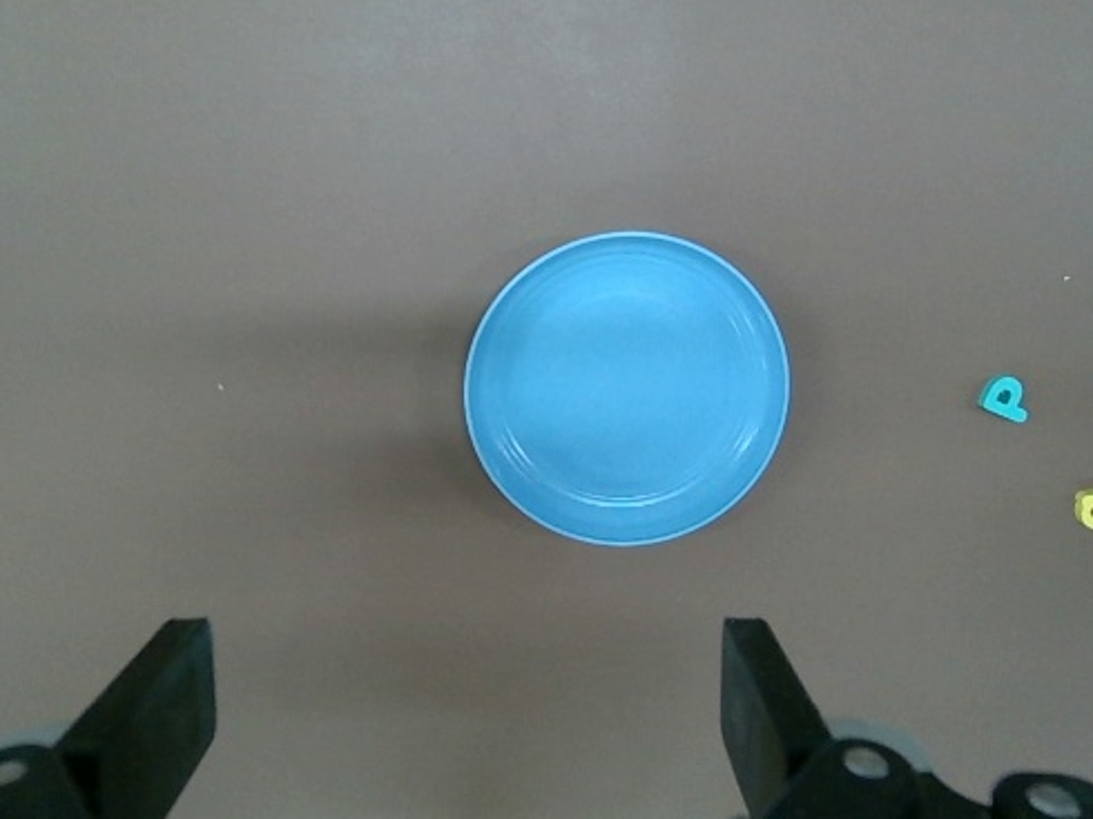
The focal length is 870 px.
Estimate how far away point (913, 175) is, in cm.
53.0
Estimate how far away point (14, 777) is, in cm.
10.2
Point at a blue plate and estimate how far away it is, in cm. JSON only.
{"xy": [630, 369], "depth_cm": 53.8}
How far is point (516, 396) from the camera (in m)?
0.536
